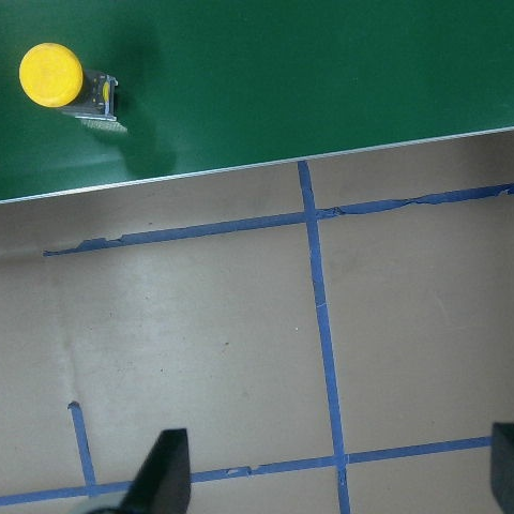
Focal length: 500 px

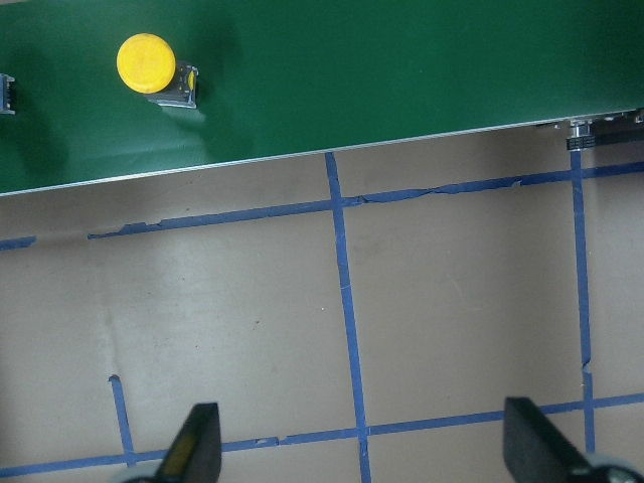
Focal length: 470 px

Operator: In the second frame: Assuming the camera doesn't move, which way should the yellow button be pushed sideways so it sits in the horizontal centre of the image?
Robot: right
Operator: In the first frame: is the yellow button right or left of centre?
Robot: left
